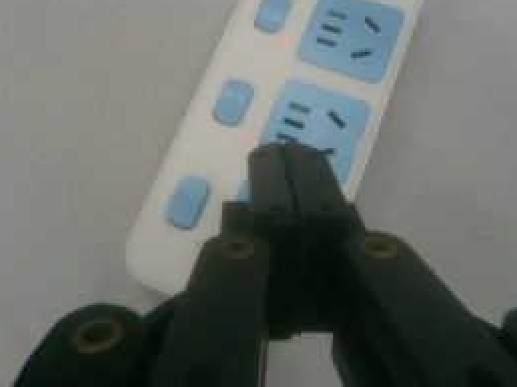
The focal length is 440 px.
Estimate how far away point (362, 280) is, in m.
0.064
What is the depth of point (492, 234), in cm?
17.1
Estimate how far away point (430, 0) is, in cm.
20.0
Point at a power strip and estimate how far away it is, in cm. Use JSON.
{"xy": [306, 62], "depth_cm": 16.7}
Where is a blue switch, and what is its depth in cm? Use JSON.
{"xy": [190, 192], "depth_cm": 15.8}
